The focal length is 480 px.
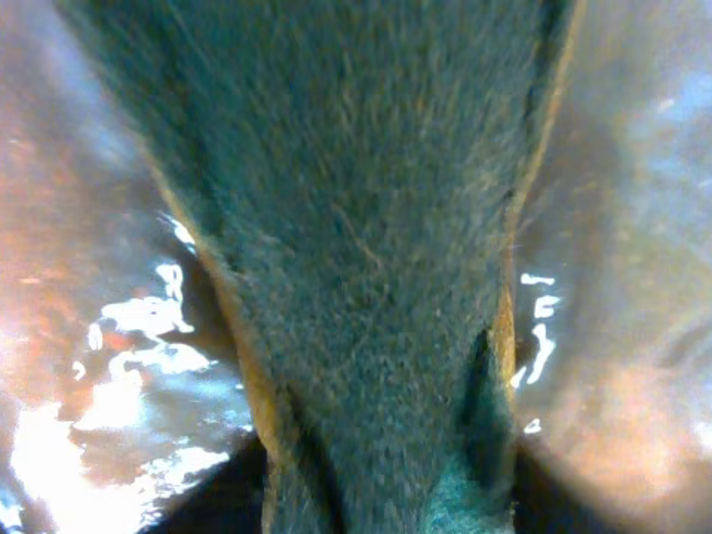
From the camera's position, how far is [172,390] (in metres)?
0.097

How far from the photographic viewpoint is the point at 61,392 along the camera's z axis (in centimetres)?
9.7

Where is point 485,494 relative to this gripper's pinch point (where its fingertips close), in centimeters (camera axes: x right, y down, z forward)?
(1.7, 0.4, -1.5)

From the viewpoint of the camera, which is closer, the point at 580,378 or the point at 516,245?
the point at 516,245

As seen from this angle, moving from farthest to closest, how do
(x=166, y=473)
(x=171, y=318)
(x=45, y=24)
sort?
(x=166, y=473) → (x=171, y=318) → (x=45, y=24)

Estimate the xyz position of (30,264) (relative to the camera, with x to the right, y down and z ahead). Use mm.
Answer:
(-55, 0, 84)

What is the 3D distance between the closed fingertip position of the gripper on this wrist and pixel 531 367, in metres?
0.034

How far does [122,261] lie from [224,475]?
39mm

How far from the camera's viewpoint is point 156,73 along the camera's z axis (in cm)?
6.6

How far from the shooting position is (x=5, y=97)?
7.0 centimetres

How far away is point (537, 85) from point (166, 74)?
0.170 feet

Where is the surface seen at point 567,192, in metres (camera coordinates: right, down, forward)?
(0.036, -0.013, 0.079)

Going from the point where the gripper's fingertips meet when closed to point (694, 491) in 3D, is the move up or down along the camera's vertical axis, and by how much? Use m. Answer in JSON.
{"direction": "down", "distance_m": 0.024}

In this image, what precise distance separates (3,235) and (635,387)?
126 mm

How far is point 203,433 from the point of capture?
103mm

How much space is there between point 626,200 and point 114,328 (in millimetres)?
95

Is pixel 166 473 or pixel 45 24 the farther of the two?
pixel 166 473

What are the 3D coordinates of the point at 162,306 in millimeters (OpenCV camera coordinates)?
(-34, 7, 87)

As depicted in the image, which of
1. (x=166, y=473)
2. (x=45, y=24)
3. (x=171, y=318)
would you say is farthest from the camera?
(x=166, y=473)

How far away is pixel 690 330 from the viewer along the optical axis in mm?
97

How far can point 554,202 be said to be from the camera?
0.079 metres

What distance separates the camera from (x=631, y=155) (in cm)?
7.8

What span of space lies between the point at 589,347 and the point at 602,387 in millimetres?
13

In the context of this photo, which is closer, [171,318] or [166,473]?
[171,318]

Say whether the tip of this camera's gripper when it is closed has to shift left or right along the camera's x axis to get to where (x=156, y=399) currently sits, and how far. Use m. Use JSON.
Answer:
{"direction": "left", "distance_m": 0.044}

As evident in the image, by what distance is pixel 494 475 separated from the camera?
80 millimetres
